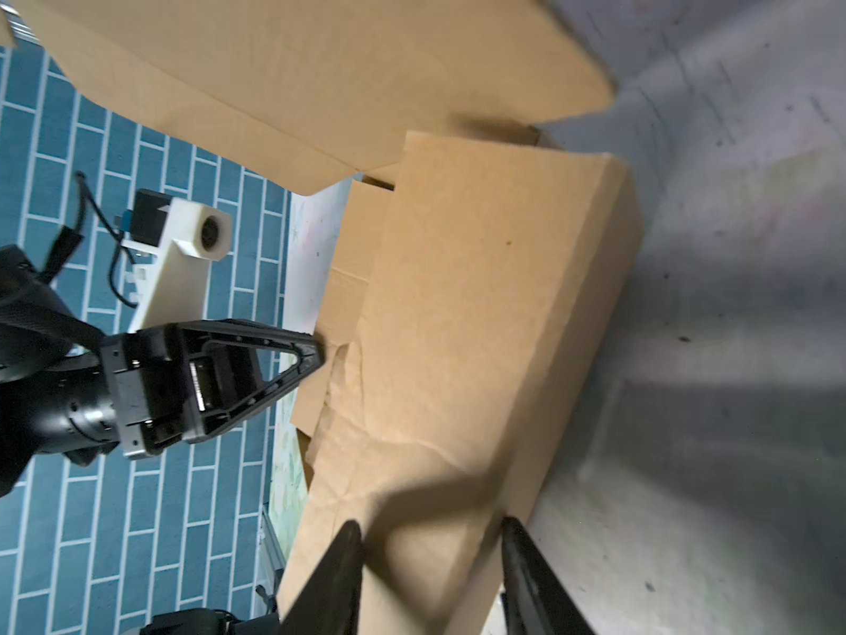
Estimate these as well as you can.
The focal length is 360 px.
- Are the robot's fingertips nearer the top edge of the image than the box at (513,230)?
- No.
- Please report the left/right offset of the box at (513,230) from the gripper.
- Right 2.0 cm.
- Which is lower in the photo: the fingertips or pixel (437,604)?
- Pixel (437,604).
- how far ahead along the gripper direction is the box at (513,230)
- 1.5 cm.
